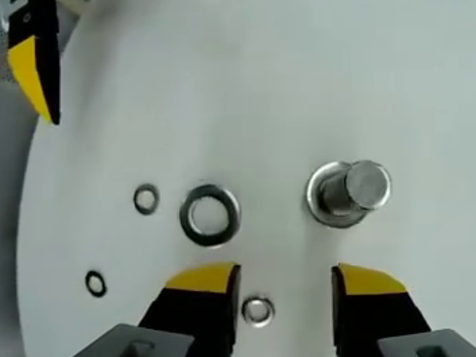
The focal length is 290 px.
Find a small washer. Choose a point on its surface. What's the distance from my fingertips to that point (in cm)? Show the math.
Where the fingertips would meet: pixel (282, 273), depth ~ 12.5 cm
Small washer: pixel (208, 240), depth ~ 15.4 cm
Ahead = object depth - fingertip depth = 15.4 - 12.5 = 2.9 cm
Right of the fingertips ~ -4.2 cm
Down from the fingertips ~ -0.6 cm
Total distance = sqrt(ahead**2 + right**2 + down**2) = sqrt(2.9**2 + (-4.2)**2 + (-0.6)**2) = 5.1 cm
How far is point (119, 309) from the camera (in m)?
0.143
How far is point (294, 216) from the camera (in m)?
0.157
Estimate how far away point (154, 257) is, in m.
0.152
